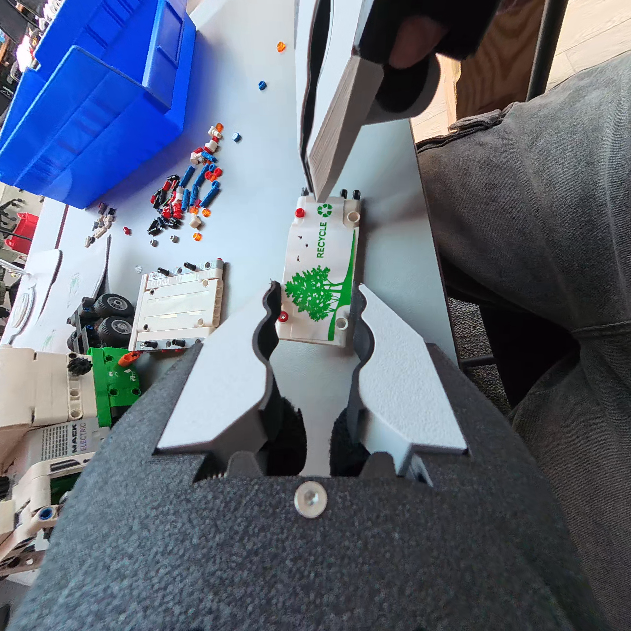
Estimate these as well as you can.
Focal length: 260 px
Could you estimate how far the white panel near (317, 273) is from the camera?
149 millimeters
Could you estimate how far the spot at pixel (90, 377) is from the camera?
199 millimeters
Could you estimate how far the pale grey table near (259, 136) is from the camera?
237 millimeters
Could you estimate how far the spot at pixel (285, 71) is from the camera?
239 millimeters
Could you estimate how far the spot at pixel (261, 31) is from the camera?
277 millimeters
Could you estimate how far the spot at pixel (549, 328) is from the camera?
317 millimeters
